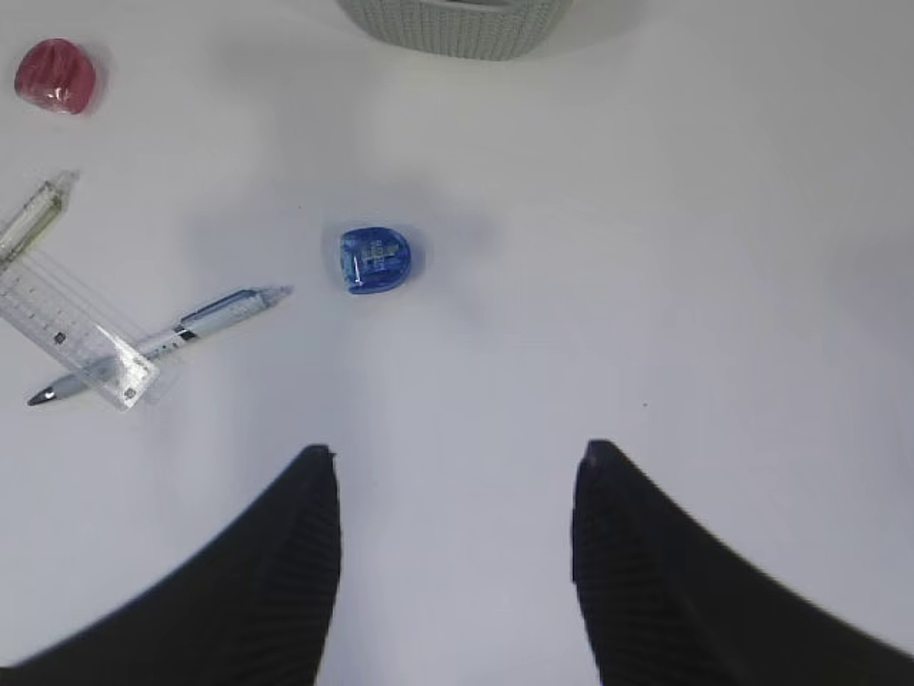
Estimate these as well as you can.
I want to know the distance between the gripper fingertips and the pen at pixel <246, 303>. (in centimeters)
30.5 cm.
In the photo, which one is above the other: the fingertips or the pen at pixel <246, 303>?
The pen at pixel <246, 303>.
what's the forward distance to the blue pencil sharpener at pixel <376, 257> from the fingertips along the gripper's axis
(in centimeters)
27.9 cm.
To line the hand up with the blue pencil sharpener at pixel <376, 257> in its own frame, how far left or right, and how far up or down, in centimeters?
Left by 3.9 cm / down by 6.2 cm.
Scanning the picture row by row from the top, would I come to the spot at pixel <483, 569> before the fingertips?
No.
